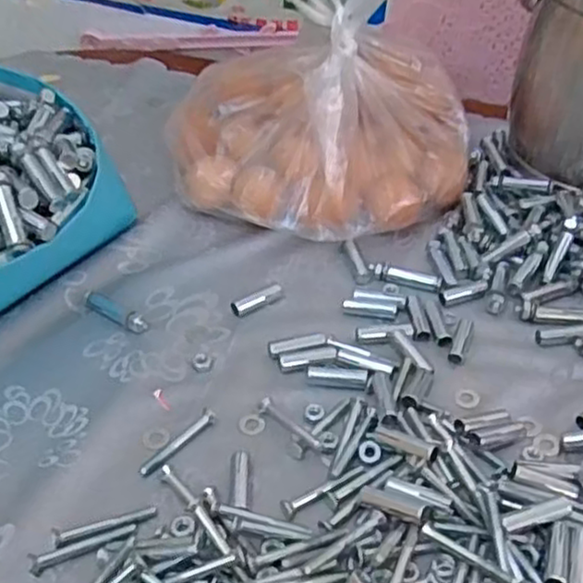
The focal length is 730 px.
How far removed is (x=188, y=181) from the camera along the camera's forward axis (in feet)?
1.987

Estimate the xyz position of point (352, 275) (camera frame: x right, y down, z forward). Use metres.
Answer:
(0.048, -0.012, 0.565)

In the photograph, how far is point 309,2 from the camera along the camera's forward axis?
0.549 metres

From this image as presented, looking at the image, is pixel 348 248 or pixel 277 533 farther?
pixel 348 248

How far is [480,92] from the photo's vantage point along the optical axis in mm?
784

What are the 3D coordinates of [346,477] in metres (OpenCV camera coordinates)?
(0.032, 0.108, 0.415)

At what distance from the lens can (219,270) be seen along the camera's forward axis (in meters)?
0.572

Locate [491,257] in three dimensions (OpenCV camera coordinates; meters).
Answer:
(0.157, -0.027, 0.566)

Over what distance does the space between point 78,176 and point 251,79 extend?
0.606 ft

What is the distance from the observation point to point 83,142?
21.88 inches

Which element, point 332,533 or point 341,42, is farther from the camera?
point 341,42

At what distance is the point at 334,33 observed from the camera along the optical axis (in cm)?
56.1

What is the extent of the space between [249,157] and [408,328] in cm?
20.4

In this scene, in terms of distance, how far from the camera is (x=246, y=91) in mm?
619

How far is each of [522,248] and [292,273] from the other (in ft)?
0.592

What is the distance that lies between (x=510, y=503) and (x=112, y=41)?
29.31 inches

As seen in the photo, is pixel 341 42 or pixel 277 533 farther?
pixel 341 42

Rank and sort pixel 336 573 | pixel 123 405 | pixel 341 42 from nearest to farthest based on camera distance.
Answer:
pixel 336 573, pixel 123 405, pixel 341 42

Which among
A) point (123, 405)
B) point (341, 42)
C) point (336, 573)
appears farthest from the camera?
point (341, 42)

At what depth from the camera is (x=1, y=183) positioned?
1.509ft

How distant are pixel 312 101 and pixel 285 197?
77 mm

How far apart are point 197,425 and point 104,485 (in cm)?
6.4

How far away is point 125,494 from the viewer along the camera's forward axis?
0.411 meters
